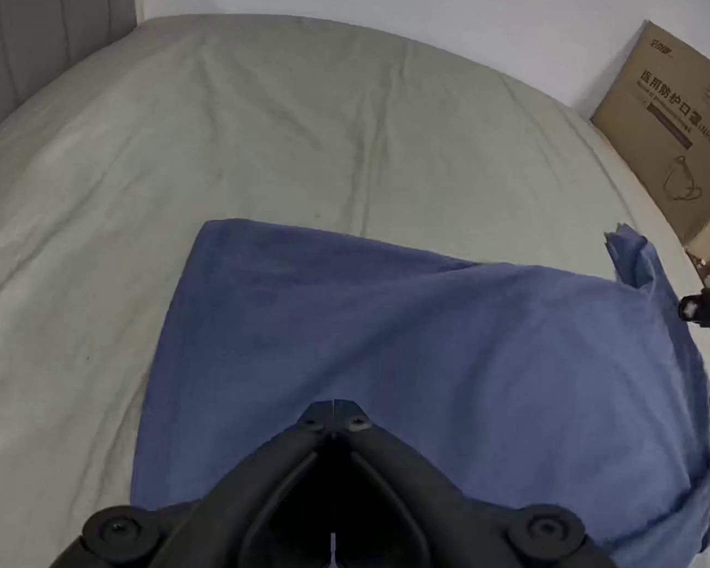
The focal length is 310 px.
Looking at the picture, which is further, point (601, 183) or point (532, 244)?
point (601, 183)

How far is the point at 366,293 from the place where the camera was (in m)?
0.194

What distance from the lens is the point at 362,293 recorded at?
19.4cm

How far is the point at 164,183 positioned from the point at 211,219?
61mm

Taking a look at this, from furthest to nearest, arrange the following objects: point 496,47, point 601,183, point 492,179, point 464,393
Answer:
point 496,47 > point 601,183 > point 492,179 > point 464,393

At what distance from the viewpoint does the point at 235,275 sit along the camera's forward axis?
18.3 centimetres

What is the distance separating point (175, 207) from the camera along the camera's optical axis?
0.198 metres

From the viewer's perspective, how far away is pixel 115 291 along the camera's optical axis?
0.155m

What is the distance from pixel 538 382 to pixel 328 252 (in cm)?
17.9

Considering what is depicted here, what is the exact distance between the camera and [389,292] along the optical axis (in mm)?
198

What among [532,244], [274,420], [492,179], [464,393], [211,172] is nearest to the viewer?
[274,420]

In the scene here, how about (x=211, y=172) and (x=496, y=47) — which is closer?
(x=211, y=172)

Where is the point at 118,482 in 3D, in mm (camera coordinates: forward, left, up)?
(104, 115, -101)

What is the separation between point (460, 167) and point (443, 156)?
2.2 cm

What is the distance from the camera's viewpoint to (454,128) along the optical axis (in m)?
0.368

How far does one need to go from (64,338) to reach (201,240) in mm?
112

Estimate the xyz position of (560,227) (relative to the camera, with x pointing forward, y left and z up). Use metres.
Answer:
(0.313, -0.242, 0.065)

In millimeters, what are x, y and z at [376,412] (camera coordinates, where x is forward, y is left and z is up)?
(160, -12, -70)

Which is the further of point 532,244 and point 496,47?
point 496,47

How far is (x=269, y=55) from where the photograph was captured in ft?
1.284

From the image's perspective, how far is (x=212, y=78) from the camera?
317 mm

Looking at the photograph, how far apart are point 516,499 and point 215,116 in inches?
16.15

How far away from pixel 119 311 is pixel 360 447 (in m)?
0.160
